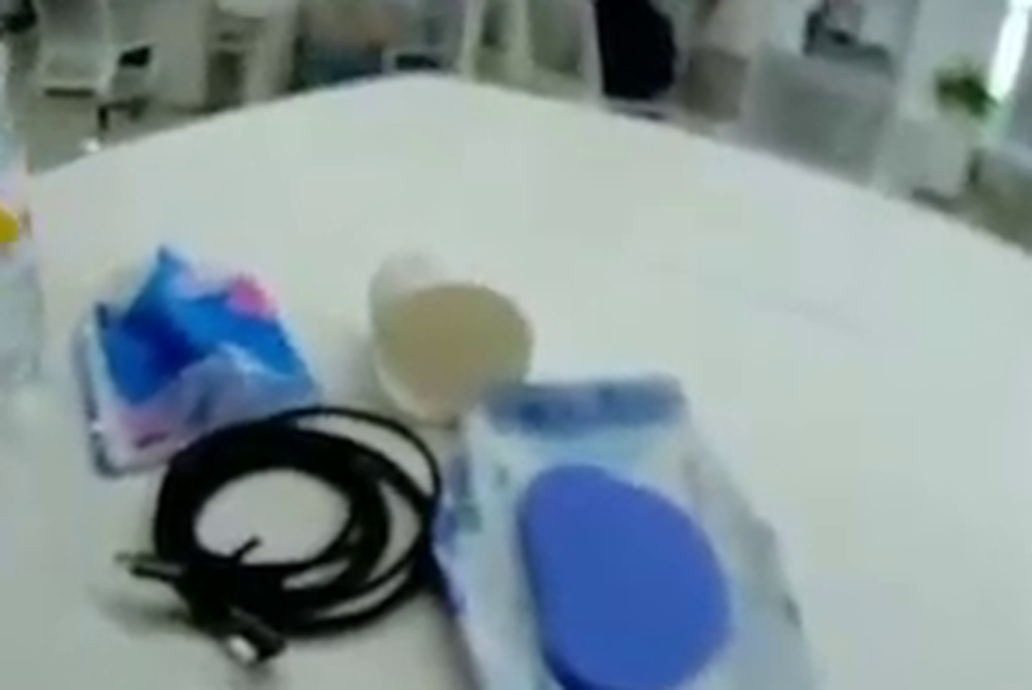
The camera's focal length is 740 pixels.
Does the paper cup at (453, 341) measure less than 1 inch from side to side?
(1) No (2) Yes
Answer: (1) No
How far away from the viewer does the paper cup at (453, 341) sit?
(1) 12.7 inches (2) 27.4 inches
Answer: (1) 12.7 inches
